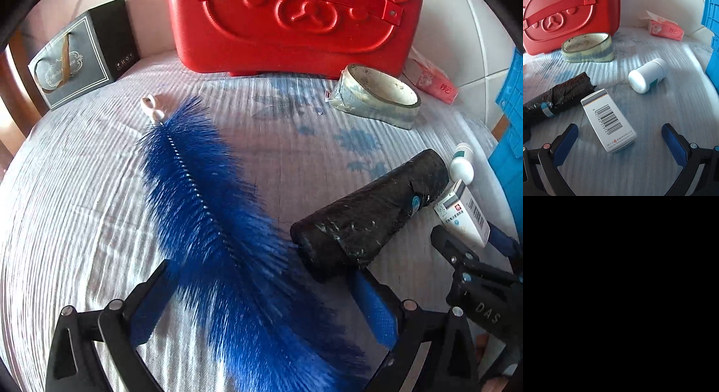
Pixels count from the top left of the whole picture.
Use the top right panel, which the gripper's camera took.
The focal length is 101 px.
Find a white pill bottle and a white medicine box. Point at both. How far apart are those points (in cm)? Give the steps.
White pill bottle: at (646, 76), depth ≈ 11.9 cm
White medicine box: at (609, 122), depth ≈ 8.4 cm
Difference across the image ≈ 6.3 cm
Depth difference = 11.9 - 8.4 = 3.5 cm
Distance = √(difference across the image² + depth difference²) = √(6.3² + 3.5²) = 7.2 cm
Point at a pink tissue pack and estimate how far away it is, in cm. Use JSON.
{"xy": [664, 29], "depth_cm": 24.3}
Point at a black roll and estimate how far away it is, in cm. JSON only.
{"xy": [553, 101], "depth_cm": 10.4}
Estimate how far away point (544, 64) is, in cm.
19.2
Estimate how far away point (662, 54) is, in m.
0.200
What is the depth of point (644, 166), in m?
0.083
